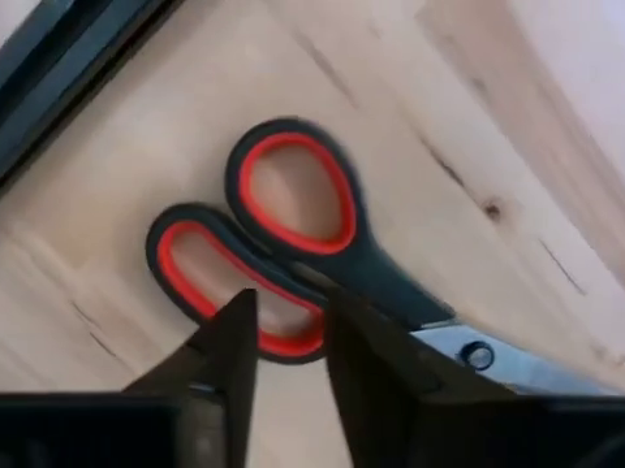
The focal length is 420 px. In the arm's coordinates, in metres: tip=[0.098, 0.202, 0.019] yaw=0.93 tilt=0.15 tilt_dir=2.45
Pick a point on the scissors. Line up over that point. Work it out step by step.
Scissors: pixel (335, 260)
Where the gripper would land: (290, 279)
Gap right in the image ≈ 0.014 m
Gap up in the image ≈ 0.007 m
Image right, in the arm's axes = (cos(yaw), sin(yaw)) = (cos(0.93), sin(0.93)) = (0.598, 0.802)
Image up, in the arm's axes = (-sin(yaw), cos(yaw)) = (-0.802, 0.598)
Move = gap right × image right + gap up × image up = 0.014 × (0.598, 0.802) + 0.007 × (-0.802, 0.598) = (0.003, 0.015) m
Goal = tip + move = (0.098, 0.202) + (0.003, 0.015) = (0.101, 0.217) m
Length of the move = √(0.003² + 0.015²) = 0.015 m
Lined up already (within 0.02 m)? 0.015 < 0.02, so yes
